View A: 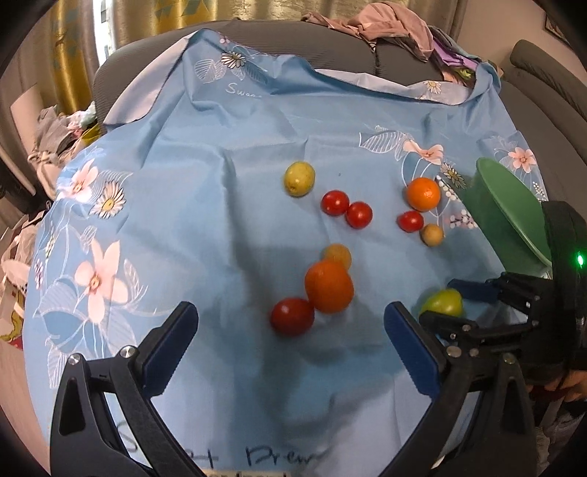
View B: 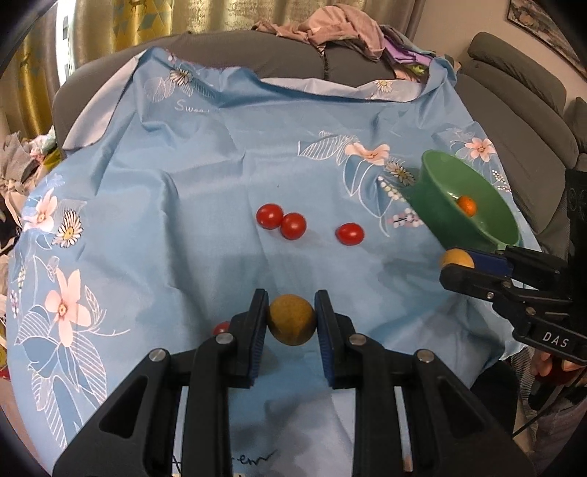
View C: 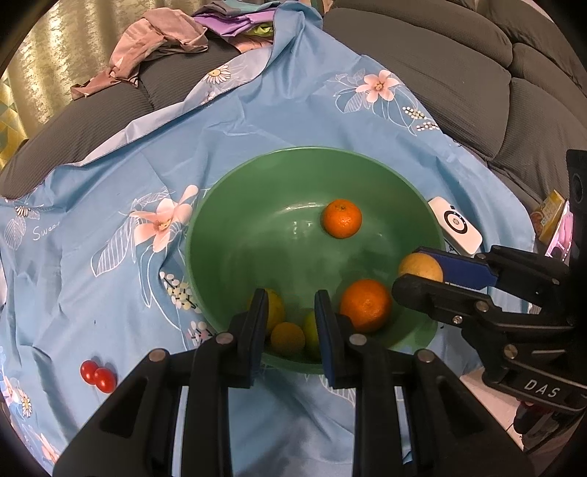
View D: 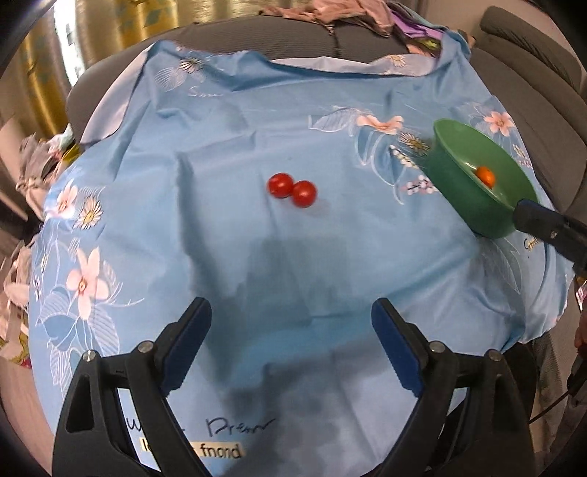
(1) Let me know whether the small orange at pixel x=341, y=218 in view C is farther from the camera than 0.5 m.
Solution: Nope
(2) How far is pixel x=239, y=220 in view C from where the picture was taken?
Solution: 0.219 m
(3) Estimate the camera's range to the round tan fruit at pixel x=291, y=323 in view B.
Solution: 0.100 m
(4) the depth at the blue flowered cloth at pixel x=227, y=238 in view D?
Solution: 0.220 m
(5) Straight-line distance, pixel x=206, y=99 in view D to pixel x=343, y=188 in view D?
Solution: 0.375 m
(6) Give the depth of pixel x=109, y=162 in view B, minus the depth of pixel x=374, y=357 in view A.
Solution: 0.113 m
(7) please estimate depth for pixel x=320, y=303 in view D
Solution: 0.188 m
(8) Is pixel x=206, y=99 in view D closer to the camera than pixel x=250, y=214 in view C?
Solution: Nope
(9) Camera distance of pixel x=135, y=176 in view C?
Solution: 0.323 m
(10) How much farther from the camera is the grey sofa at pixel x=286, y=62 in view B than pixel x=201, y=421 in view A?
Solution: 0.342 m
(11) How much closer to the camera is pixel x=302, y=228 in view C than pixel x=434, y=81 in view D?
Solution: 0.237 m
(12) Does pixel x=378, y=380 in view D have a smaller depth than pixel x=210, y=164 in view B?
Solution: Yep
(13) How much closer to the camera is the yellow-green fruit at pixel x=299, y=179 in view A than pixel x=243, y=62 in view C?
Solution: 0.172 m
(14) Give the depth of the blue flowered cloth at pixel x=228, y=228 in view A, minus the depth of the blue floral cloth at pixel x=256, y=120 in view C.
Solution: -0.229 m
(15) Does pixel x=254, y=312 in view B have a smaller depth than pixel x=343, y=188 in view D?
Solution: Yep
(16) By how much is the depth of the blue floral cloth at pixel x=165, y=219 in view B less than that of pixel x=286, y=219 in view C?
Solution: 0.051 m
